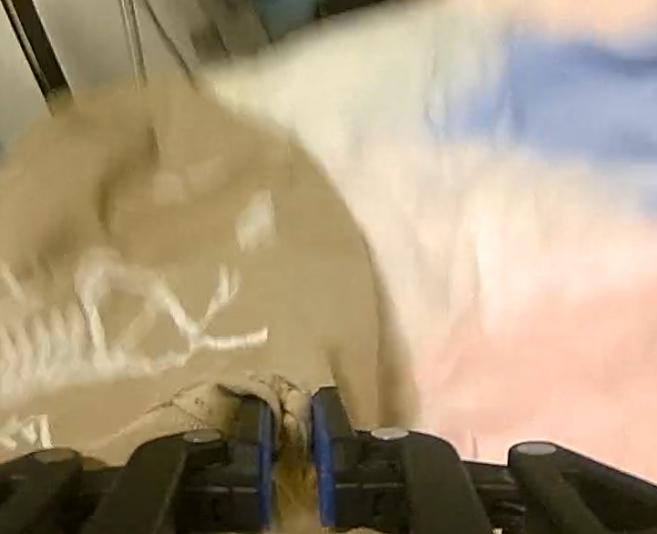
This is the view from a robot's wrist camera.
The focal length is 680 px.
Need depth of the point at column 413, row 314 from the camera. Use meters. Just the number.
0.299
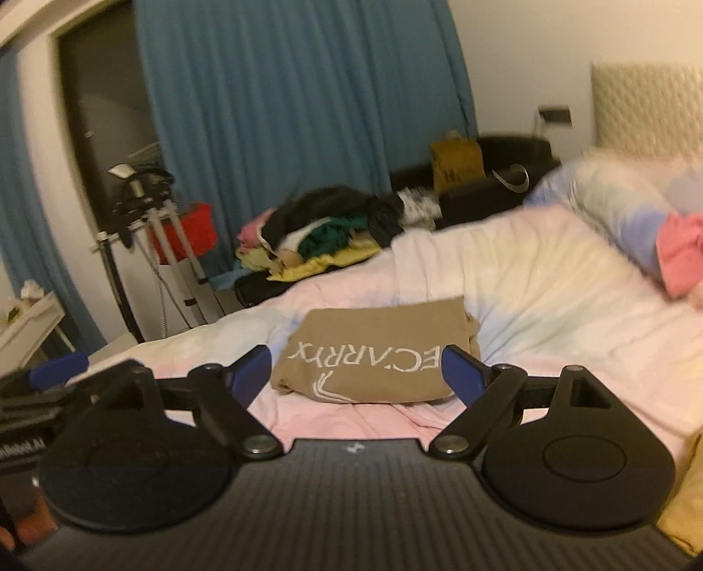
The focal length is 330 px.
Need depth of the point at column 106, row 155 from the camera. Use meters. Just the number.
1.384
